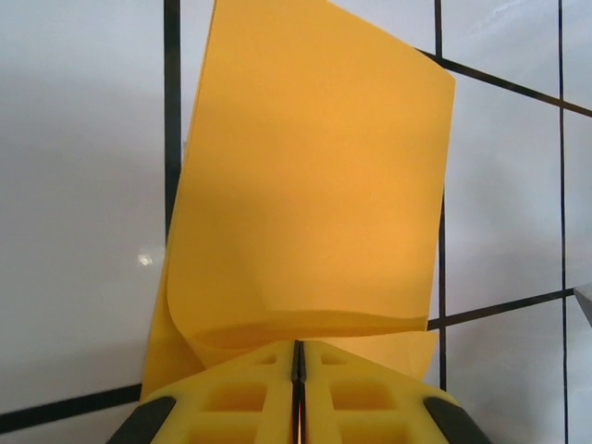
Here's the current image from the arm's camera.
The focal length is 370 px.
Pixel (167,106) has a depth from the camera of 87 mm.
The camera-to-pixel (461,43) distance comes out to 147 mm.
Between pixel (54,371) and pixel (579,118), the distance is 260 mm.
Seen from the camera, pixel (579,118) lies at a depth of 202 mm.
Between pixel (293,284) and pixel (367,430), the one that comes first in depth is pixel (367,430).
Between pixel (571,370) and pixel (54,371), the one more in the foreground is pixel (54,371).
